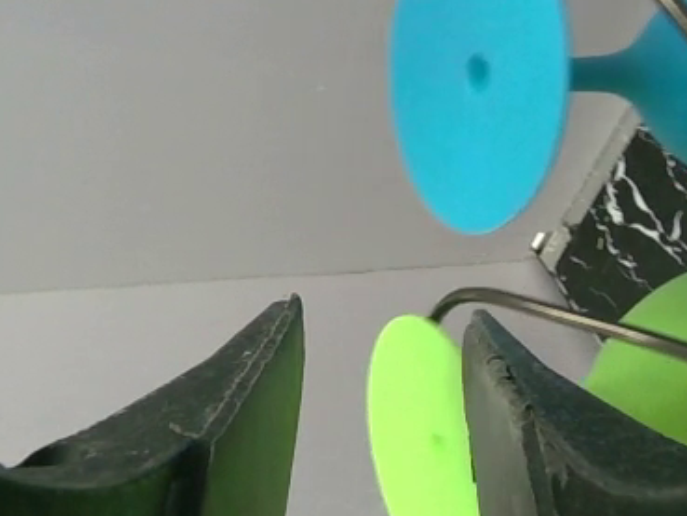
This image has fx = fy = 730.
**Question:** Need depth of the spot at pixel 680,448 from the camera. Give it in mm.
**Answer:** About 77 mm

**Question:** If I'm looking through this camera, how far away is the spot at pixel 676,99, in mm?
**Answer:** About 187 mm

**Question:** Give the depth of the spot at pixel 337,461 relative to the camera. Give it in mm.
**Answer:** About 503 mm

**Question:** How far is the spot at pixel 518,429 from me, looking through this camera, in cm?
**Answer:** About 8.6 cm

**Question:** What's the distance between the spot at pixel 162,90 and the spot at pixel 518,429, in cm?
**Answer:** About 42.3 cm

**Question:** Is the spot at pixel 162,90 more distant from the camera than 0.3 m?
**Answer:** Yes

